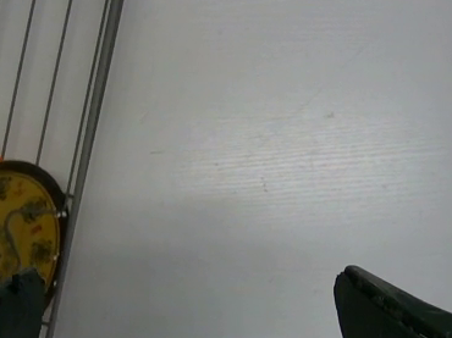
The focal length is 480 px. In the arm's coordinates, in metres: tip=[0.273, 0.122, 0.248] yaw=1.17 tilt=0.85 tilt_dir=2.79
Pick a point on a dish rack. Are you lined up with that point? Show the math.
Dish rack: pixel (99, 77)
Where the gripper would land if it went straight down: (210, 231)
Gap right in the image ≈ -0.089 m
Gap up in the image ≈ 0.128 m
Image right, in the arm's axes = (cos(yaw), sin(yaw)) = (cos(1.17), sin(1.17)) = (0.390, 0.921)
Image up, in the arm's axes = (-sin(yaw), cos(yaw)) = (-0.921, 0.390)
Move = gap right × image right + gap up × image up = -0.089 × (0.390, 0.921) + 0.128 × (-0.921, 0.390) = (-0.153, -0.032) m
Goal = tip + move = (0.273, 0.122) + (-0.153, -0.032) = (0.120, 0.090) m
Distance to move = √((-0.153)² + (-0.032)²) = 0.156 m
Lined up (within 0.02 m)? 0.156 ≥ 0.02, so no
